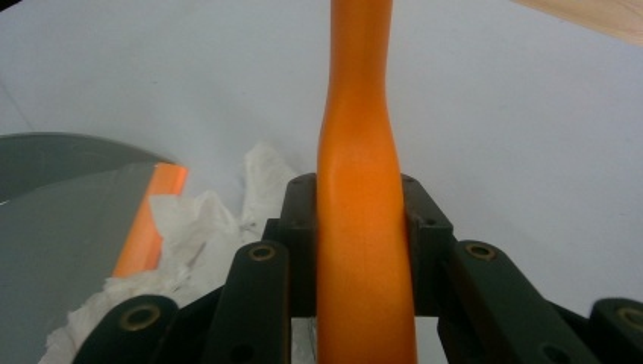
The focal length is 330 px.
Query: Need depth of the brush handle at 361,228 from the camera. [centimetres]
Result: 8.1
Query: How far does the camera sit from the spot at pixel 352,182, in centimetres?
Result: 8.8
Query: need distance the spot at pixel 337,237 to the brush handle at 361,228
[centimetres]
Result: 0.6
Query: What depth does the camera see the spot at pixel 337,237 at, in centimetres?
Result: 8.1
Query: What distance separates the spot at pixel 190,114 from the camera, in centimetres?
Result: 21.5
Query: Which is the far one, the spot at pixel 184,279 or the spot at pixel 219,44?
Result: spot at pixel 219,44
